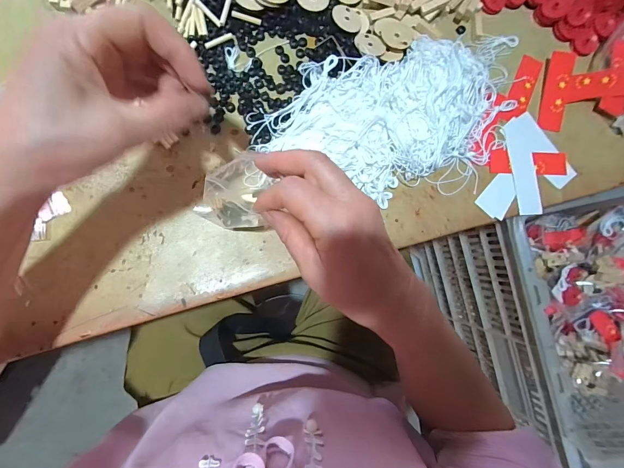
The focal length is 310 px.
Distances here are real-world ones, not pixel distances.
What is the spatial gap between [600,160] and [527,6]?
201mm

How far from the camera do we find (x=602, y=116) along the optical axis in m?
0.363

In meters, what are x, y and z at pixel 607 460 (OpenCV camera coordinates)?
(0.393, 0.301, 0.416)

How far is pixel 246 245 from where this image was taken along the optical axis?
315 millimetres

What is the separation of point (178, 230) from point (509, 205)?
0.352 metres

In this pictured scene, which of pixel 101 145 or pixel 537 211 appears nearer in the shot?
pixel 101 145

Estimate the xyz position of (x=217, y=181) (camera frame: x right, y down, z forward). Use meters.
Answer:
(-0.069, -0.039, 0.229)

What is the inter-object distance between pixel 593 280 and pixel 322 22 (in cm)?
52.4

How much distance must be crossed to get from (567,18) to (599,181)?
19.1 centimetres

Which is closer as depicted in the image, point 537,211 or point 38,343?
point 38,343

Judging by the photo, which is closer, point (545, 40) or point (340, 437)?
point (340, 437)

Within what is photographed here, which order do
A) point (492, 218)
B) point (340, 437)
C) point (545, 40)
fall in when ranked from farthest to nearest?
point (545, 40) > point (492, 218) > point (340, 437)

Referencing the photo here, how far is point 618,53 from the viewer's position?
36.4 centimetres

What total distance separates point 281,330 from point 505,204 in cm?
36.9

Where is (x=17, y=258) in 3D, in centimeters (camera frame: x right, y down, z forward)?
(-19.7, 1.7, 20.9)

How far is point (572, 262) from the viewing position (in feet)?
1.564

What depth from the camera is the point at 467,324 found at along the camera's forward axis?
63.1 cm

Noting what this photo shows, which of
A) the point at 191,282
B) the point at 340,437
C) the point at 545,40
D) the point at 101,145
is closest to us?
the point at 101,145

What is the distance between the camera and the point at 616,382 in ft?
1.657

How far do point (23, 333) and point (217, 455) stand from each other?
0.210 metres

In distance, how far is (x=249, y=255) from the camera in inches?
12.34

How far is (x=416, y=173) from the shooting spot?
33.1cm

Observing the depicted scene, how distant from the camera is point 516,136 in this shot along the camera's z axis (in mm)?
351
